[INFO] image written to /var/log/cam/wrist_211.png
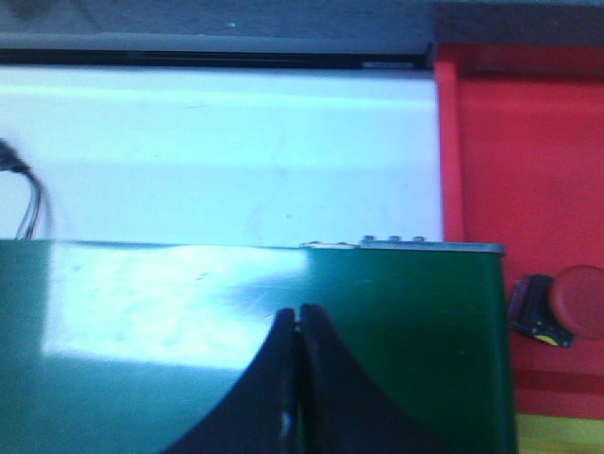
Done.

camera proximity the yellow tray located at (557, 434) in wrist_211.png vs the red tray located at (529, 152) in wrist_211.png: The yellow tray.
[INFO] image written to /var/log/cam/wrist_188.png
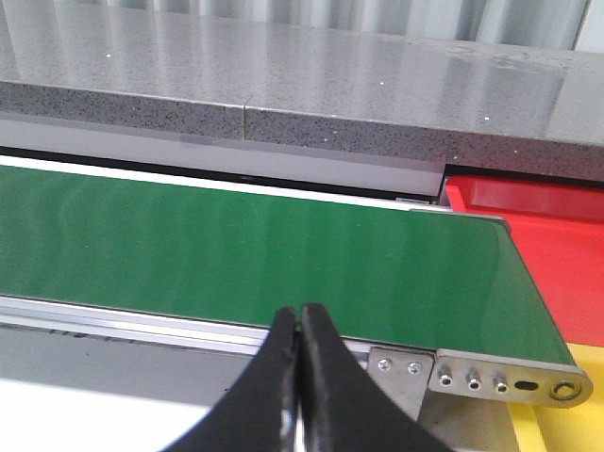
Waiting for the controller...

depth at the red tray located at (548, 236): 48.4 cm.
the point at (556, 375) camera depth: 23.9 cm.
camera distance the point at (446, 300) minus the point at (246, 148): -25.0 cm.
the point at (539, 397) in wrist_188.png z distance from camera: 24.4 cm.
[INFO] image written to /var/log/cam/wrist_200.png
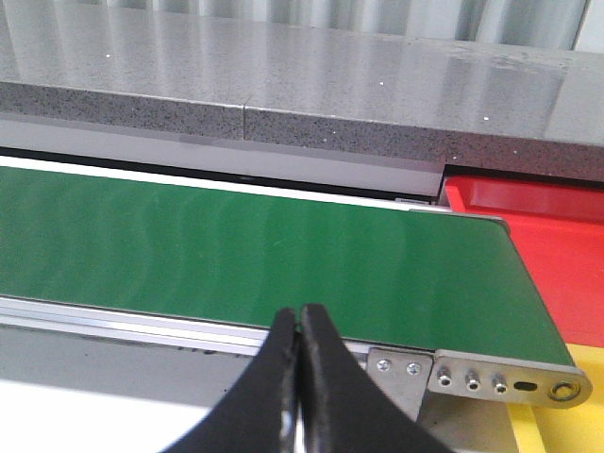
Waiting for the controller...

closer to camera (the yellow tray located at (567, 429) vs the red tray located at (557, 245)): The yellow tray.
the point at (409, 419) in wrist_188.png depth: 6.9 cm.
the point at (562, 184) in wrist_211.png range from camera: 33.0 cm.
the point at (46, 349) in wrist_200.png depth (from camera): 32.3 cm.
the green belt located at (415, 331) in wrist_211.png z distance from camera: 24.3 cm.
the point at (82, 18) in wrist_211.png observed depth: 29.8 cm.
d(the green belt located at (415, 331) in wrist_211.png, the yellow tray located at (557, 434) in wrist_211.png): 10.9 cm.
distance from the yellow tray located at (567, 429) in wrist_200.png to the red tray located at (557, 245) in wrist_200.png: 23.2 cm.
